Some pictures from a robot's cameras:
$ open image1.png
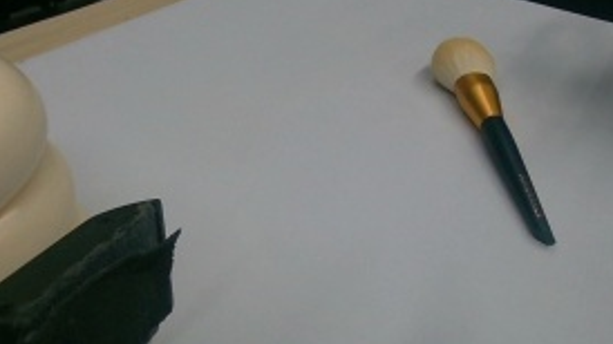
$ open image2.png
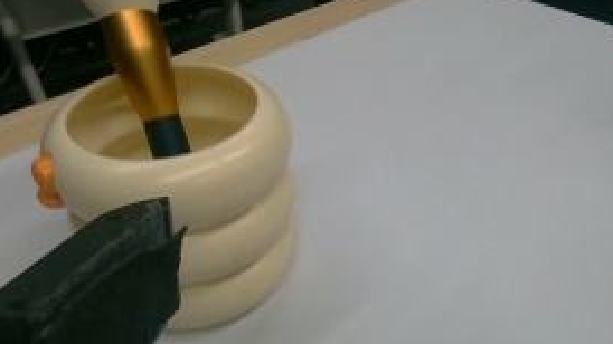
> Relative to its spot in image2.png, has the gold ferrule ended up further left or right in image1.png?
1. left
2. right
2
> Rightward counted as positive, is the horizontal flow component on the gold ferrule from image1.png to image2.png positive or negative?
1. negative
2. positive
1
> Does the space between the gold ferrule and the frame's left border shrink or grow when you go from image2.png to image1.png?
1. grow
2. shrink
1
